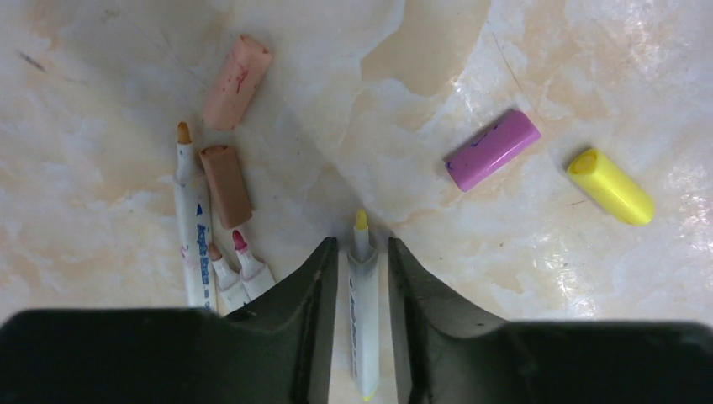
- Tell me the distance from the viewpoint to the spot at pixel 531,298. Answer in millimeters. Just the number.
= 158
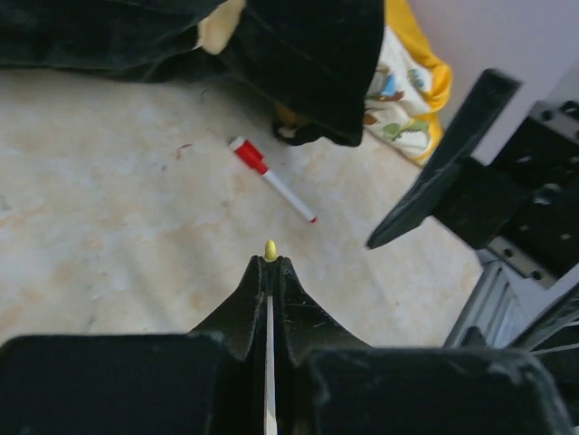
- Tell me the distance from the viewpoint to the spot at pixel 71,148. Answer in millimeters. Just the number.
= 244
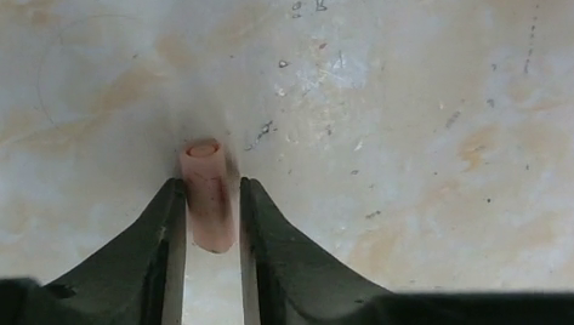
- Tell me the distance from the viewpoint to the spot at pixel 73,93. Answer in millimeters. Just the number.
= 129
